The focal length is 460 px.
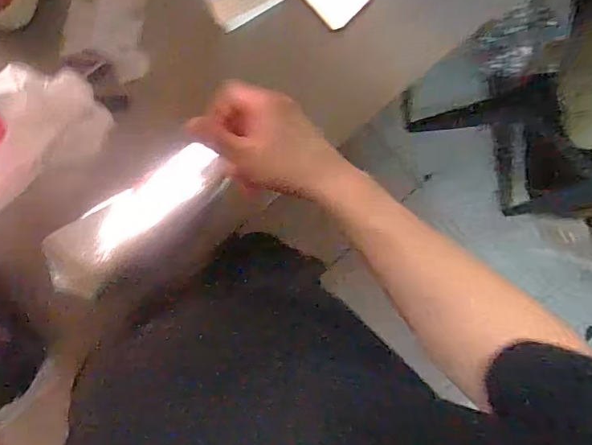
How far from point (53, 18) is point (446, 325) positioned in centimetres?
63.1

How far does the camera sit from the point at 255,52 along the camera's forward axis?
714mm

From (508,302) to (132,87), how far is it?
565 mm

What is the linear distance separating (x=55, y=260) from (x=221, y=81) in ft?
1.231

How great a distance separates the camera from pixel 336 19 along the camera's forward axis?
716mm

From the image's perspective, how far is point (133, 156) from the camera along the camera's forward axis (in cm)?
71.7

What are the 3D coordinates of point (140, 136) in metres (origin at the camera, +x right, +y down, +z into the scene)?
(-0.261, -0.140, 0.711)

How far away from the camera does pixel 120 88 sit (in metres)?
0.662

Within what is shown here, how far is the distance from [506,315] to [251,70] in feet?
1.666

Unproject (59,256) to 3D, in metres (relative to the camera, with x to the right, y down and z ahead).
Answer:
(-0.304, 0.043, 0.536)

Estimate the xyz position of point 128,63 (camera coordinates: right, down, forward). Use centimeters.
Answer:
(-25.8, -24.0, 65.0)

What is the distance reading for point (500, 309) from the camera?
40.4cm

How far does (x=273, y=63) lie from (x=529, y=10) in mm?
476

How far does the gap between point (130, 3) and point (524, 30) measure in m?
0.702

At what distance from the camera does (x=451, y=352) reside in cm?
40.5

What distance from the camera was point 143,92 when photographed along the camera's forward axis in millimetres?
683

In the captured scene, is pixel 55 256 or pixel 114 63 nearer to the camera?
pixel 55 256

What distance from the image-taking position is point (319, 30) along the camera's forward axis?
2.355ft

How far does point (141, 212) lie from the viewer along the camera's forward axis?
56.0 centimetres
